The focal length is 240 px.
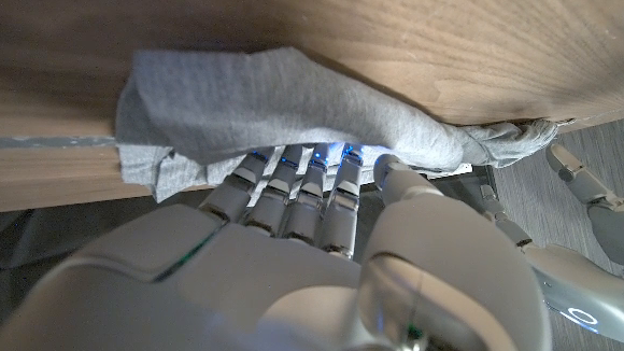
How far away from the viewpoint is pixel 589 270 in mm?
209

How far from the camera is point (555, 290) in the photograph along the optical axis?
8.63 inches

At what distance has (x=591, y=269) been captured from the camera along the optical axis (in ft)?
0.685

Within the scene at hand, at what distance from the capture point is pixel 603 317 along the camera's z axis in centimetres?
19.9

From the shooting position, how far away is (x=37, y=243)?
29.9cm
